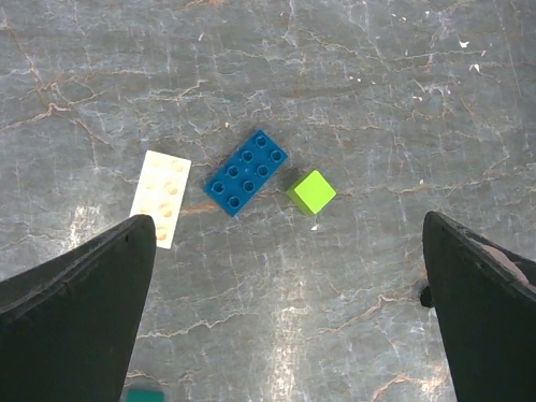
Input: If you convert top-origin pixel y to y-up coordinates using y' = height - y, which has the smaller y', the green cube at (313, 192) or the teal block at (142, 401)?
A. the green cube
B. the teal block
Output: B
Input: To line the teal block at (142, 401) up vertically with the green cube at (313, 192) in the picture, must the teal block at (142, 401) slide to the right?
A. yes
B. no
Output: A
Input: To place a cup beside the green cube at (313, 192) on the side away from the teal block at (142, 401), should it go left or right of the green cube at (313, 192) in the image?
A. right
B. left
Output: A
